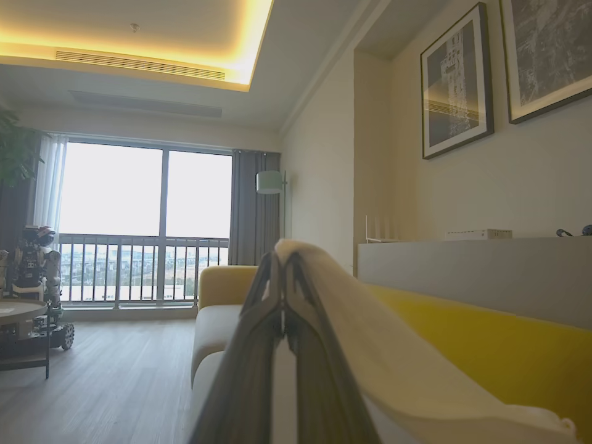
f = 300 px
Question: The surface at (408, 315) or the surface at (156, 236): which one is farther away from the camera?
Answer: the surface at (156, 236)

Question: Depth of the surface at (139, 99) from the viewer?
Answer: approximately 3.11 m

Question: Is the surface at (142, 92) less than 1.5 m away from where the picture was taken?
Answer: no

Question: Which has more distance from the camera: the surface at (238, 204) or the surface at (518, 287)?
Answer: the surface at (238, 204)

